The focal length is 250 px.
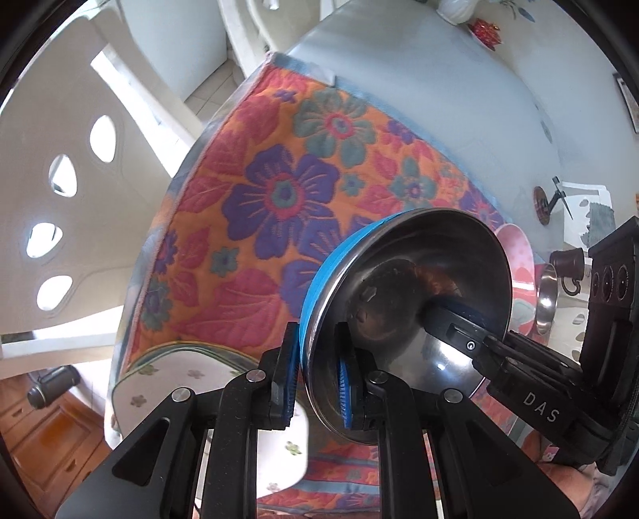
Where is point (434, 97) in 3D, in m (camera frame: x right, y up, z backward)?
(0.191, 0.278, -0.296)

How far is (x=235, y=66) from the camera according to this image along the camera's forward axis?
86.9cm

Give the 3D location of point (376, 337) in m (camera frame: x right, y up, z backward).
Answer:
(0.037, -0.044, -0.146)

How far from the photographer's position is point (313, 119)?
230 millimetres

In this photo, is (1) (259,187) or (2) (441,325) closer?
(2) (441,325)

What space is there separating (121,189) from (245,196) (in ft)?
0.55

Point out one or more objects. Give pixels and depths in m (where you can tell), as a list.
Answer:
- blue outer wall [321,280]
- flowered cloth [279,191]: 0.221 m
- pink bowl [517,248]: 0.248 m
- white table [459,100]: 0.314 m

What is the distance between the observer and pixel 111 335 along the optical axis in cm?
24.2

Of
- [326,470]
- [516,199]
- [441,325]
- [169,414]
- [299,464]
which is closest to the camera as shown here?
[169,414]

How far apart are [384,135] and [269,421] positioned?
29.6 centimetres

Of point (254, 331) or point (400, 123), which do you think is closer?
point (254, 331)

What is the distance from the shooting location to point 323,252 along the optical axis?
0.759 ft

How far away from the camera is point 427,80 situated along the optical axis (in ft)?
0.97

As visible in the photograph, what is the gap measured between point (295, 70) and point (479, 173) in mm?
312

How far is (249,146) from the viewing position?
0.679 ft

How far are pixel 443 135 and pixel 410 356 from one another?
12.72 inches

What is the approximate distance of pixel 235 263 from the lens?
212 millimetres

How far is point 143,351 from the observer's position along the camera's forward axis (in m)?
0.18
